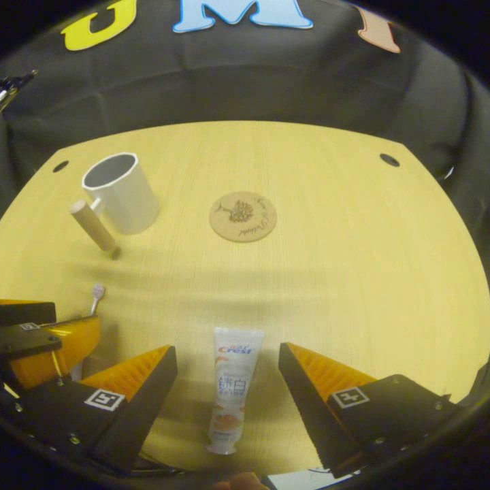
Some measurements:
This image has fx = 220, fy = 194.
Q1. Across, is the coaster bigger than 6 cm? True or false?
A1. True

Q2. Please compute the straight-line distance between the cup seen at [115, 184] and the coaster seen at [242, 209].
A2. 16.6 cm

